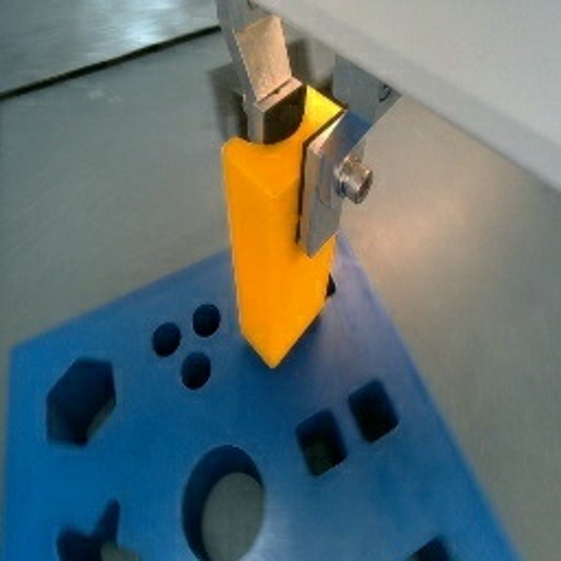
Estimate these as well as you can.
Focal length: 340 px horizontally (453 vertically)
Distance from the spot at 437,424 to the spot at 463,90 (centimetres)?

16.3 centimetres

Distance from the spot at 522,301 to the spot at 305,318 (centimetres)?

20.2 centimetres

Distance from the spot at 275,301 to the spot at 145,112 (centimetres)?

32.8 centimetres

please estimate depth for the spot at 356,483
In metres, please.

0.177 metres

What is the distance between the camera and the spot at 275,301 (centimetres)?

15.9 centimetres

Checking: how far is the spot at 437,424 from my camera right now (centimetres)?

18.9 centimetres

